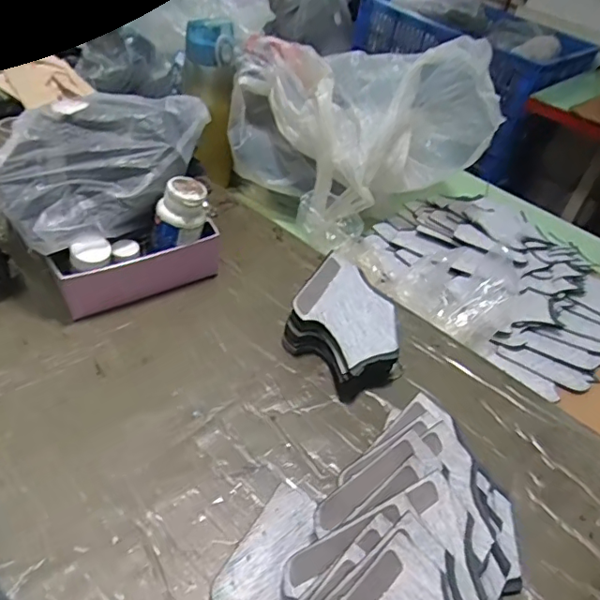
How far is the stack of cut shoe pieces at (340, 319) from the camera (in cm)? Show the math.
Edges: (299, 290), (394, 378)
Actual size ≈ 13.4 cm
Apparent size = √((394 - 299)² + (378 - 290)²) = 129 px
Focal length ≈ 530 px
Depth = focal length · actual size / apparent size = 530 · 13.4 / 129 = 55.1 cm
